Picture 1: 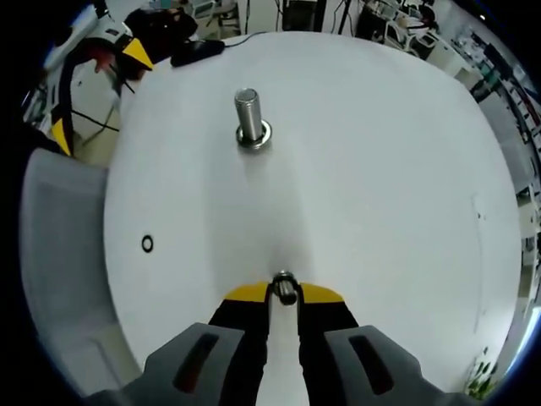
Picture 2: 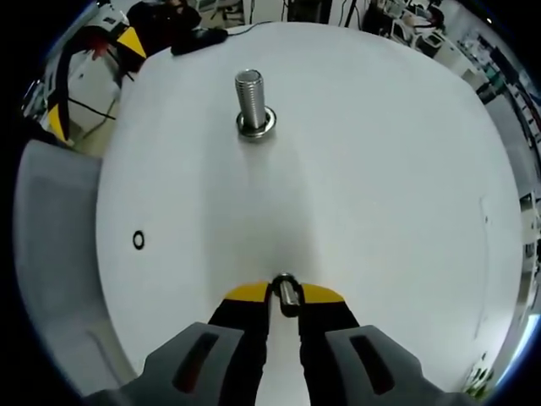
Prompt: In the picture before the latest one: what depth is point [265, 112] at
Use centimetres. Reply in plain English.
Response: Roughly 19.3 centimetres from the viewpoint.

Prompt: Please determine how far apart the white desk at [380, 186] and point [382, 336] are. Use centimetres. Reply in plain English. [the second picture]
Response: 13.9 centimetres or so.

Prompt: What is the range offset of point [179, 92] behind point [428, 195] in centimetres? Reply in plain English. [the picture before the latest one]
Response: About 3.9 centimetres further away.

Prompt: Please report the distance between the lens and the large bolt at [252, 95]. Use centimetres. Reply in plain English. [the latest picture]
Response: I'd say 10.7 centimetres.

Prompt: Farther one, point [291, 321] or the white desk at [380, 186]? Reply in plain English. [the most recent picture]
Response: Farther: the white desk at [380, 186]

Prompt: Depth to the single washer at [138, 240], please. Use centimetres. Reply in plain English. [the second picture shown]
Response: Approximately 14.0 centimetres.

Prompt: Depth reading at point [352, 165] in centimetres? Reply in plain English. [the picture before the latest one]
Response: Depth: 17.6 centimetres.

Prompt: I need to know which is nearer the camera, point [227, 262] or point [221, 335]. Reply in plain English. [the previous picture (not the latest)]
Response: It looks like point [221, 335] is nearer.

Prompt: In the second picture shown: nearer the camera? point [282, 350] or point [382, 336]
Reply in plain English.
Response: That would be point [382, 336].

